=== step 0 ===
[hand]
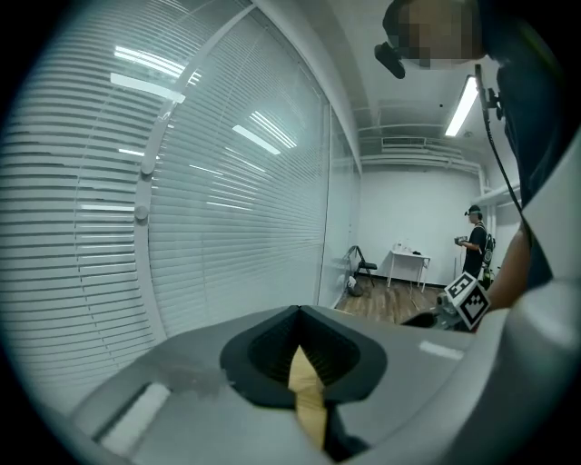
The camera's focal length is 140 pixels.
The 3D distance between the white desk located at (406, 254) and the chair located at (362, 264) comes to 1.0 m.
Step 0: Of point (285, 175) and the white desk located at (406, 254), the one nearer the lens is point (285, 175).
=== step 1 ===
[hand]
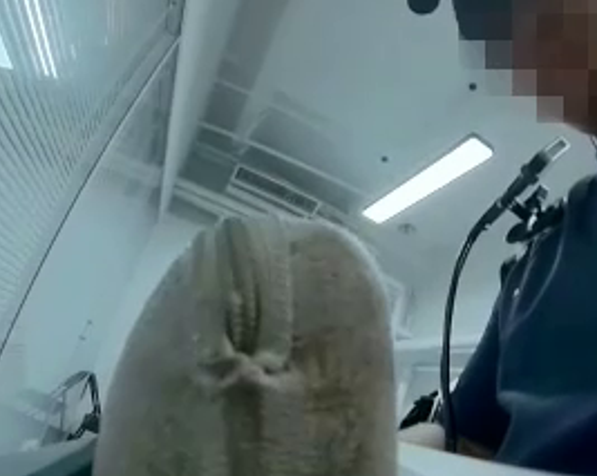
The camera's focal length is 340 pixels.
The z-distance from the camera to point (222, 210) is 3.3 m.
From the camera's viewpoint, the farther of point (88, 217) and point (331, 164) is point (331, 164).
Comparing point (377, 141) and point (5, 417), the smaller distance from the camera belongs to point (5, 417).
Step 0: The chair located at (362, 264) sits 2.8 m from the camera.
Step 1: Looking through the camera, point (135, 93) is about 1.1 m away.
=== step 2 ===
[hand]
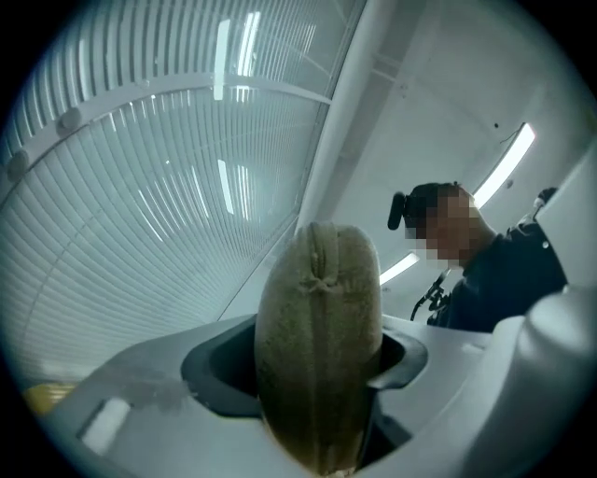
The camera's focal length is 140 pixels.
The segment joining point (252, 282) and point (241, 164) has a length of 1.0 m.
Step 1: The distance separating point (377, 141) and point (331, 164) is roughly 0.5 m.
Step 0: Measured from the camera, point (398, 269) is 2.7 m away.
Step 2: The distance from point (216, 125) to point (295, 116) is 0.5 m.
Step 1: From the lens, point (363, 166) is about 3.4 m away.
